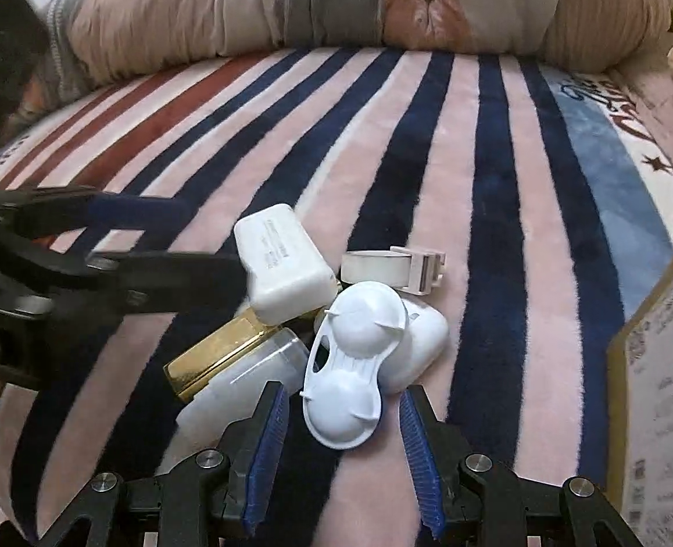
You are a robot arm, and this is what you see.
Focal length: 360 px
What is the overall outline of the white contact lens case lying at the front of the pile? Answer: It is an elongated figure-eight shape with two rounded ends.
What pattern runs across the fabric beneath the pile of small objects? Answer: Stripes
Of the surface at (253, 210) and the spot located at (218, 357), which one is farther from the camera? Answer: The surface at (253, 210).
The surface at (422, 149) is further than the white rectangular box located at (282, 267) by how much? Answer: Approx. 108 mm.
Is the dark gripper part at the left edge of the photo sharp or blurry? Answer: Blurry
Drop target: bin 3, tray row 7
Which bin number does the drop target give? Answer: Bin 3
